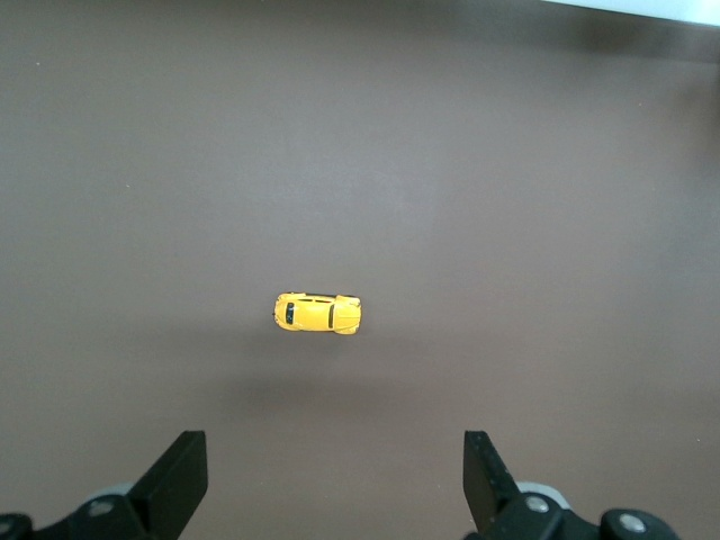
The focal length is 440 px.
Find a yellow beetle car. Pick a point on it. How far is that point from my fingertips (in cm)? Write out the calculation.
Where the fingertips would meet: pixel (336, 439), depth ≈ 16.4 cm
Yellow beetle car: pixel (308, 312), depth ≈ 52.7 cm
Ahead = object depth − fingertip depth = 52.7 − 16.4 = 36.3 cm
Right of the fingertips ≈ -5.5 cm
Down from the fingertips ≈ -1.7 cm
Distance = √(ahead² + right² + down²) = √(36.3² + (-5.5)² + (-1.7)²) = 36.8 cm
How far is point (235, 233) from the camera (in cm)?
54.5
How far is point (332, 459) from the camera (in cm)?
57.1
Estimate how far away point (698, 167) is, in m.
0.590
